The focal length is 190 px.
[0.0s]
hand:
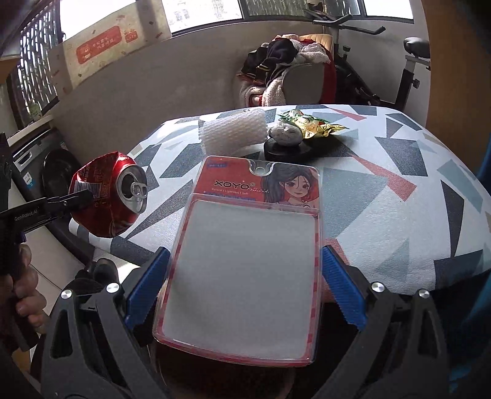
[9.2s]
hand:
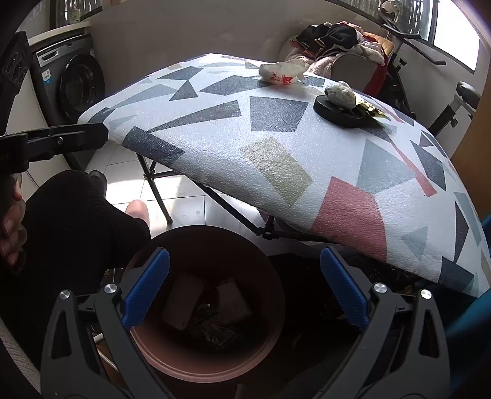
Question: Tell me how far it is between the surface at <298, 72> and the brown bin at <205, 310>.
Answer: 55.8 centimetres.

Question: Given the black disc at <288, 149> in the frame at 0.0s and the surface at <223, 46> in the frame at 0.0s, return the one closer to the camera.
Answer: The black disc at <288, 149> in the frame at 0.0s.

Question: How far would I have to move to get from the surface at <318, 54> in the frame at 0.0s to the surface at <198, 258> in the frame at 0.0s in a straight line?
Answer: 105.7 centimetres.

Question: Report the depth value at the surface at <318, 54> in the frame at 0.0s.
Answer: 71.3 centimetres.

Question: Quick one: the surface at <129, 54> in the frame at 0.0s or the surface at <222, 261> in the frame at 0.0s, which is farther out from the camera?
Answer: The surface at <129, 54> in the frame at 0.0s.

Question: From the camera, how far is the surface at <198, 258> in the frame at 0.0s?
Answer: 11.4 centimetres.

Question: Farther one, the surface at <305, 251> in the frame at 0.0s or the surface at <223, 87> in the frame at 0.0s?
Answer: The surface at <223, 87> in the frame at 0.0s.

